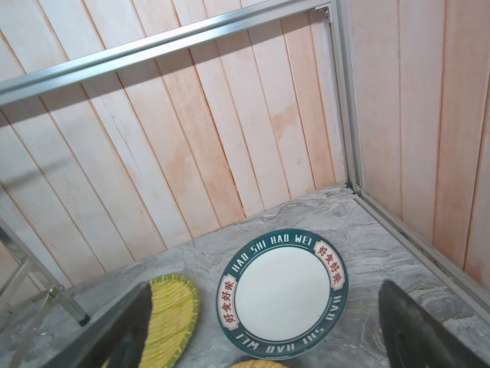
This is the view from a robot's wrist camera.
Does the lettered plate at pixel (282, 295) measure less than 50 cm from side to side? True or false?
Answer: true
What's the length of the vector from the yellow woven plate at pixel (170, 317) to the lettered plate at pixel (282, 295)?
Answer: 18.7 cm
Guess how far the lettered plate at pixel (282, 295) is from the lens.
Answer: 36.9 cm
